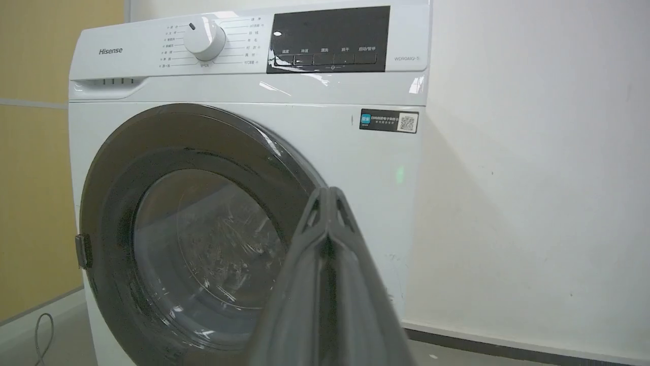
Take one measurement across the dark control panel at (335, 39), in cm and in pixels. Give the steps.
True size ≈ 14.8 cm
Edge pixels: (271, 40), (387, 39)
Size in the image = √((387 - 271)² + (40 - 39)²) = 116 px
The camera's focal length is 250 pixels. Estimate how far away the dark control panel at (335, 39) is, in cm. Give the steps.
Depth = focal length × true size / size in the image = 250 × 14.8 / 116 = 31.9 cm
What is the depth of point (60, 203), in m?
0.834
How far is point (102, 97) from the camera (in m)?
0.402
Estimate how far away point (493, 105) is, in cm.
70.0
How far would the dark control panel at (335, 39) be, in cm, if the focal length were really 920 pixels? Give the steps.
Depth = focal length × true size / size in the image = 920 × 14.8 / 116 = 117.4 cm
